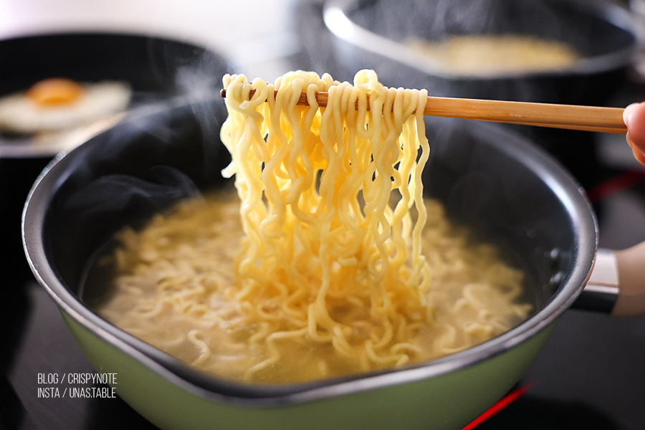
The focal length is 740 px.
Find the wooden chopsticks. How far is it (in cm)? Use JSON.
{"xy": [515, 112], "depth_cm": 24.9}
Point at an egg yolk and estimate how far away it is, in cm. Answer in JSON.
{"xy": [55, 92], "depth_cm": 46.3}
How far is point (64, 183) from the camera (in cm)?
27.2
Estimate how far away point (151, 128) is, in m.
0.315
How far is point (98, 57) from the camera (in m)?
0.494
